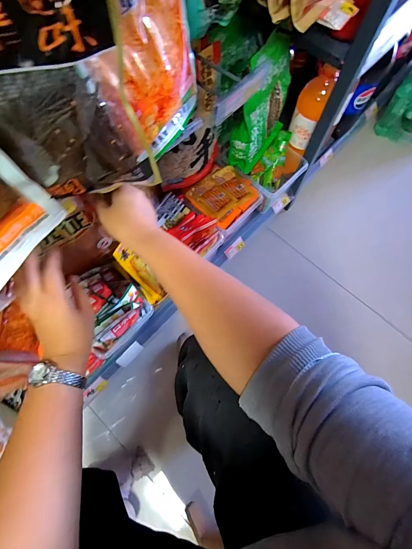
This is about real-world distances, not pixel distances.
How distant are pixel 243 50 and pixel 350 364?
24.70 inches

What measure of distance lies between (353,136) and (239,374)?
115.0cm

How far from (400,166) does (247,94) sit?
3.615 ft

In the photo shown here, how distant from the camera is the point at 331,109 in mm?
597

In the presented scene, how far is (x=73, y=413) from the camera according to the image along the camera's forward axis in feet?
1.04

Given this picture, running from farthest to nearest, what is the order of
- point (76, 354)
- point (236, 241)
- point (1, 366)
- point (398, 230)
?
point (398, 230) → point (236, 241) → point (1, 366) → point (76, 354)

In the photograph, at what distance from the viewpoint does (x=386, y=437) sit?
19.4cm

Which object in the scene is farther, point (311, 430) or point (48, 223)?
point (48, 223)

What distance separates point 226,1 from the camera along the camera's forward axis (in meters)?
0.34

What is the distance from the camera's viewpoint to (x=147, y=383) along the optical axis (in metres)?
0.81

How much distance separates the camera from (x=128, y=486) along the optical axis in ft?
2.31

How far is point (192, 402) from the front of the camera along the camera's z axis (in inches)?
14.91

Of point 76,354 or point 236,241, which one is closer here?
point 76,354

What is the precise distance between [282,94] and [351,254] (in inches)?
53.19

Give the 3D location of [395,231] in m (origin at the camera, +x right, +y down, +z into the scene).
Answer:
(0.989, -0.223, 1.433)

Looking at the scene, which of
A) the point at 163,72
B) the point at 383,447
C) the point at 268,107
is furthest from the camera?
the point at 268,107

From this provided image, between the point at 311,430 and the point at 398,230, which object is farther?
the point at 398,230

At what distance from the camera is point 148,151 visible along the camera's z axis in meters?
0.29

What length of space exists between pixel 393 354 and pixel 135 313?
2.705 feet

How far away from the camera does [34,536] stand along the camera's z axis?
0.24m

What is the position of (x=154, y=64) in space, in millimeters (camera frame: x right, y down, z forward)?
(-52, -212, 278)

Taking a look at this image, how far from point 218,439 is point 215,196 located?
525 mm

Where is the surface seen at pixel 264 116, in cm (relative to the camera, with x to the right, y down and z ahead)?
(13.1, -35.1, 61.3)
